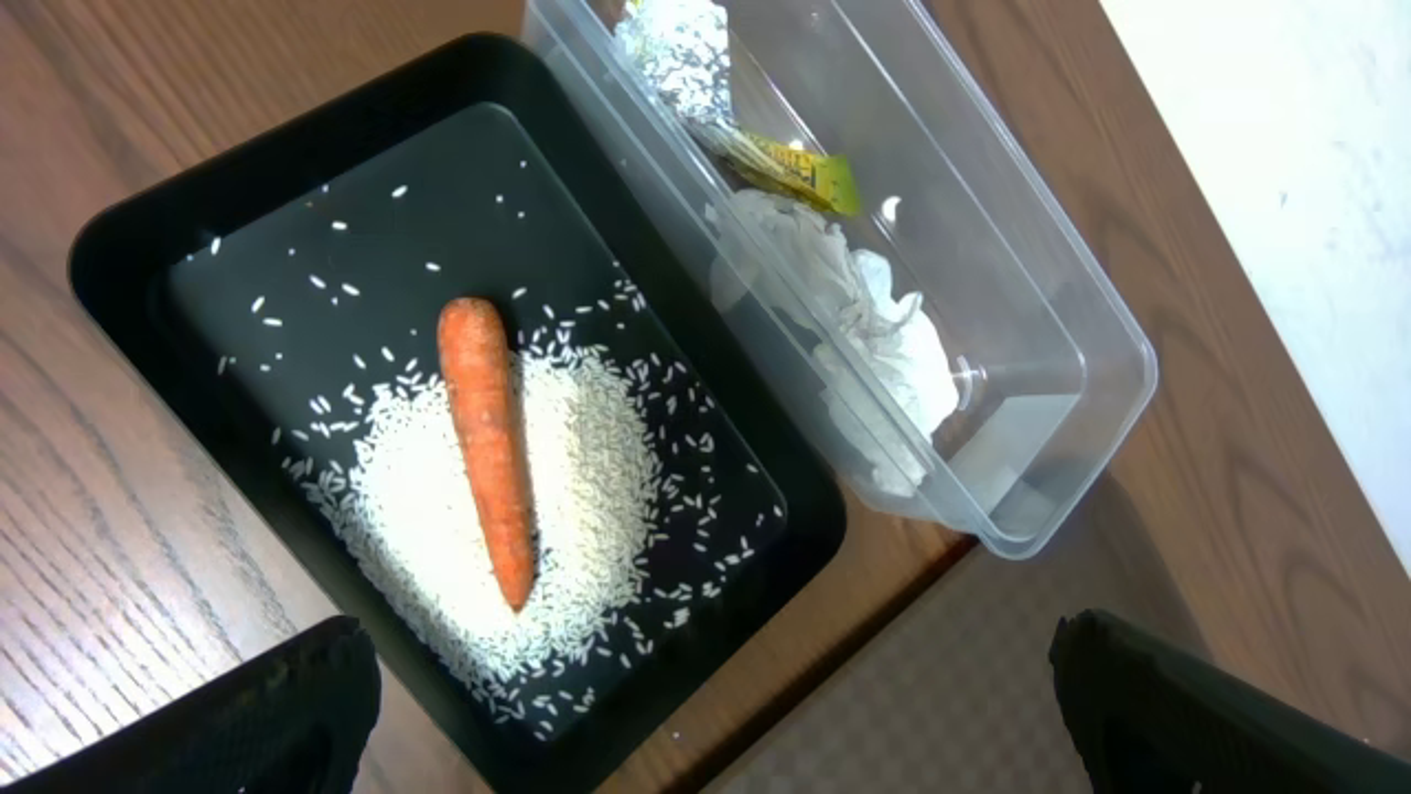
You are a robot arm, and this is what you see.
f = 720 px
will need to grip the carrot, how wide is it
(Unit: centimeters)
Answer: Approx. 2.5 centimetres.
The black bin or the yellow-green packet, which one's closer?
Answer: The black bin.
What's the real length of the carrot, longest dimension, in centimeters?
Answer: Approx. 12.7 centimetres.
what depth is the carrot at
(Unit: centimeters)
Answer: Approx. 29.1 centimetres.
